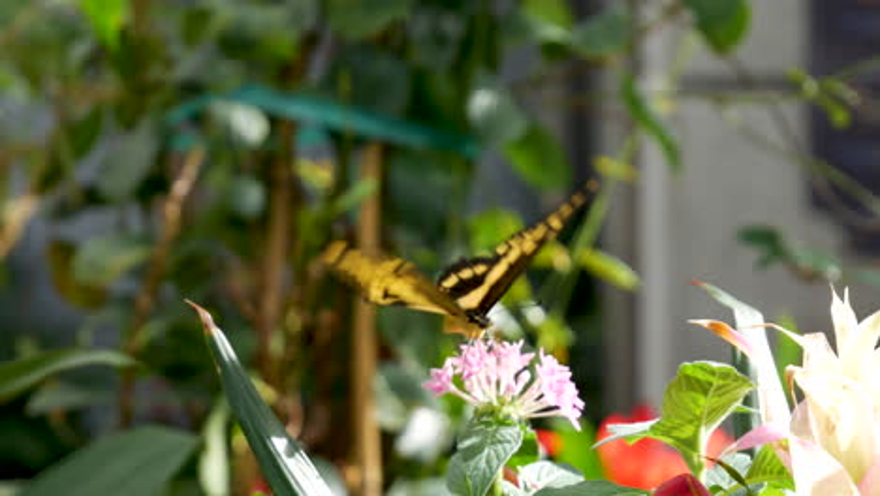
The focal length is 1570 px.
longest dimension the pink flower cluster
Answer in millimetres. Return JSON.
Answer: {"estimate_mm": 54}
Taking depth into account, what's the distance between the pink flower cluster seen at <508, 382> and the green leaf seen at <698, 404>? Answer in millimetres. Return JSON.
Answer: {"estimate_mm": 69}
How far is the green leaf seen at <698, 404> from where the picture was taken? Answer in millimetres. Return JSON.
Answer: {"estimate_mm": 533}
